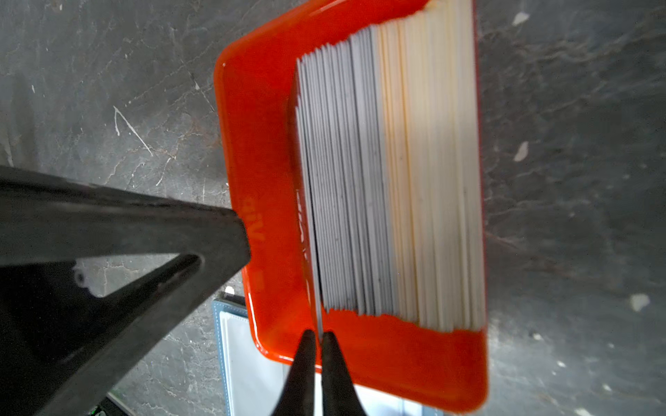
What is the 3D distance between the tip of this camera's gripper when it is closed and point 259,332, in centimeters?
3.4

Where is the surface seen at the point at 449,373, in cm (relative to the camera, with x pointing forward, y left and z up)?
(8.0, -4.5, -5.3)

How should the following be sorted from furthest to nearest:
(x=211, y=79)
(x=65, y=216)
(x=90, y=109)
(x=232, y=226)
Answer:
(x=90, y=109) → (x=211, y=79) → (x=232, y=226) → (x=65, y=216)

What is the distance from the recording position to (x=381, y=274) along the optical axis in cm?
7.6

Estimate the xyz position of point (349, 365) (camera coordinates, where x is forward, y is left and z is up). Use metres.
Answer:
(0.094, -0.013, -0.059)

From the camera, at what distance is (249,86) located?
108mm

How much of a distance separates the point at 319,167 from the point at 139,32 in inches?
8.34

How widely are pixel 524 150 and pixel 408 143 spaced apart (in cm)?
5.9

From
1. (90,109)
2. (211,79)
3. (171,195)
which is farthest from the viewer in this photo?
(90,109)

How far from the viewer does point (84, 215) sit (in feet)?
0.181

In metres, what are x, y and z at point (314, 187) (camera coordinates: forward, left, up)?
(0.083, 0.002, 0.007)

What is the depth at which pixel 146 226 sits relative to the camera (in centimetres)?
6.2

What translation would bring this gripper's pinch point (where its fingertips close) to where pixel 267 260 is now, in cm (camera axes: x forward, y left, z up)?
(2.5, 2.5, 2.6)

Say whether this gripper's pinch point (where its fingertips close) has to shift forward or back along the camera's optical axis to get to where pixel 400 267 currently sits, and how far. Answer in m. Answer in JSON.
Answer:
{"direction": "back", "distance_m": 0.022}

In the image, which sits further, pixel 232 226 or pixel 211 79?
pixel 211 79

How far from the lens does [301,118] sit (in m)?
0.082

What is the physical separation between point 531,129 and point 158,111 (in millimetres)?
237

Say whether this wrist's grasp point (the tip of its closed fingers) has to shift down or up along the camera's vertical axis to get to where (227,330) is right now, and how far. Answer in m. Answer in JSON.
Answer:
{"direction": "down", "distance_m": 0.033}

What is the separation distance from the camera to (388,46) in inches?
2.59

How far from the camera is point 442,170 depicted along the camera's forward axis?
0.064m

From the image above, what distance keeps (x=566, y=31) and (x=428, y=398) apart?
12.8cm

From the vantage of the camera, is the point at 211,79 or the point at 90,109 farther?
the point at 90,109

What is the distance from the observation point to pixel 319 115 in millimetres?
79

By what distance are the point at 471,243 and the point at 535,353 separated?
0.077 meters

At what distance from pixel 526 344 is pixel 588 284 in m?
0.032

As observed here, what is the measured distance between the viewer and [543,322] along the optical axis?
9.5 cm

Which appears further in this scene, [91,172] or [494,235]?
[91,172]
